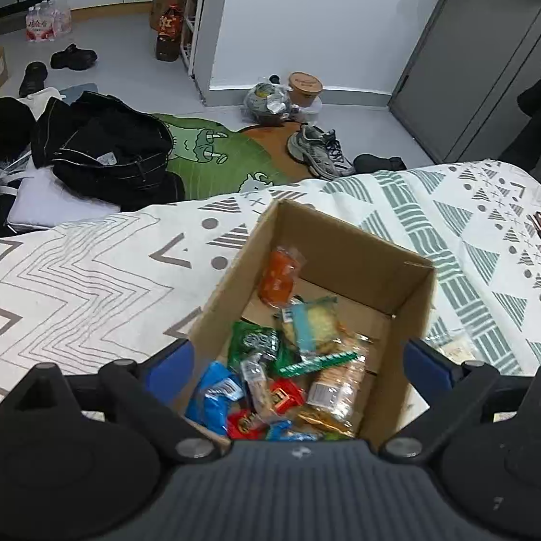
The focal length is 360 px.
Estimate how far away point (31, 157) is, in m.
0.71
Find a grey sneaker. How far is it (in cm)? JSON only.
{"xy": [312, 146], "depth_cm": 110.7}
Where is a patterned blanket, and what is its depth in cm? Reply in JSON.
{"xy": [80, 296], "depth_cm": 28.7}
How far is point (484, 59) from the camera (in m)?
1.11
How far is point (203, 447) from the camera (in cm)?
6.0
